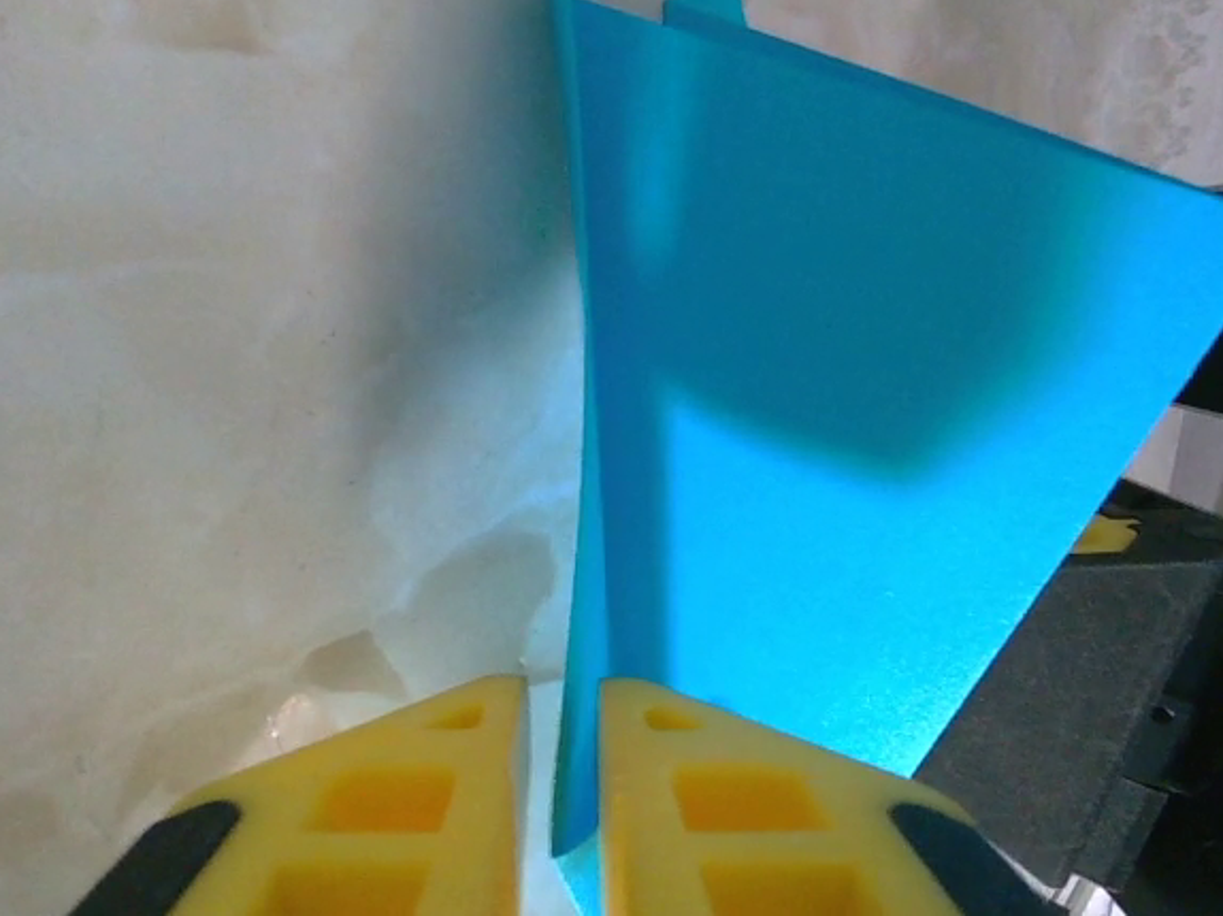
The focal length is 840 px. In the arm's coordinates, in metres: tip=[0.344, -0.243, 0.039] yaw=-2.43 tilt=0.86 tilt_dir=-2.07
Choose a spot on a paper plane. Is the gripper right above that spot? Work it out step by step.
Paper plane: at (849, 427)
Where the gripper would land: (432, 652)
Offset right in the picture ≈ 0.036 m
Offset up in the picture ≈ 0.030 m
Picture right, in the arm's axes = (cos(yaw), sin(yaw)) = (cos(-2.43), sin(-2.43)) = (-0.757, -0.653)
Picture up, in the arm's axes = (-sin(yaw), cos(yaw)) = (0.653, -0.757)
Move = offset right · picture right + offset up · picture up = 0.036 · (-0.757, -0.653) + 0.030 · (0.653, -0.757) = (-0.008, -0.046) m
Target = tip + move = (0.344, -0.243) + (-0.008, -0.046) = (0.336, -0.289) m
Distance to move = √((-0.008)² + (-0.046)²) = 0.047 m
Lined up (within 0.02 m)? 0.047 ≥ 0.02, so no
